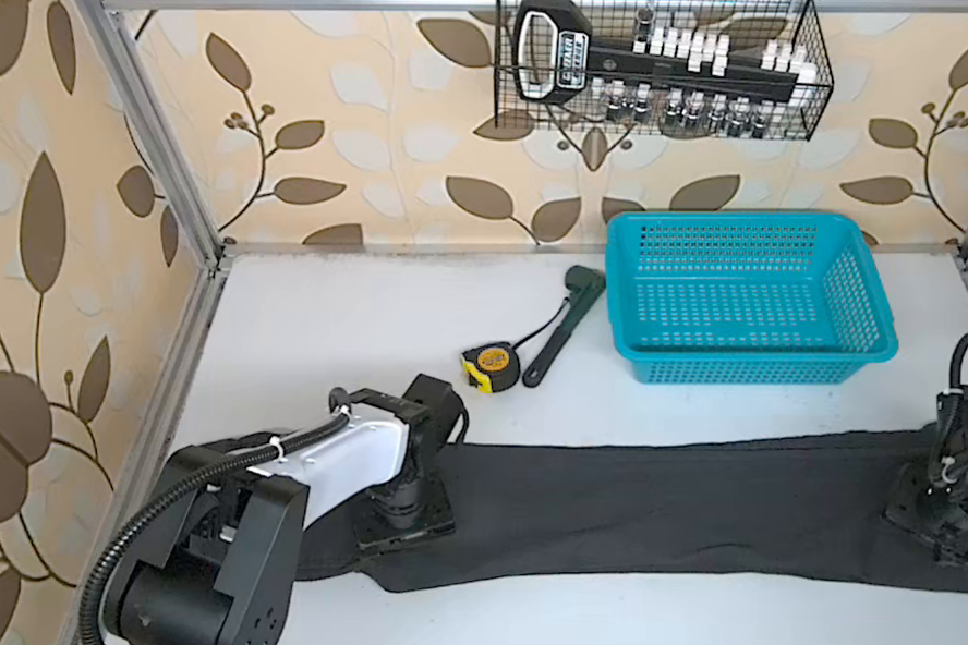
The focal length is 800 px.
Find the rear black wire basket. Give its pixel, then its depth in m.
(602, 39), 0.858 m
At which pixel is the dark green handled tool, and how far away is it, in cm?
(583, 283), 116.7 cm
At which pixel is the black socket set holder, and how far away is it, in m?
(640, 74), 0.872 m
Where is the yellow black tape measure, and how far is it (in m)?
(491, 368), 1.058 m
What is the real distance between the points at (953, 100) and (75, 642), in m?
1.270
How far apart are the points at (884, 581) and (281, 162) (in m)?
0.950
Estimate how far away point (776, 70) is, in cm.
83.7
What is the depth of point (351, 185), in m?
1.184
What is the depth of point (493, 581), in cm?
89.4
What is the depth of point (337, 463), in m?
0.589
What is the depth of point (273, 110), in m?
1.078
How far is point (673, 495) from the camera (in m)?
0.940
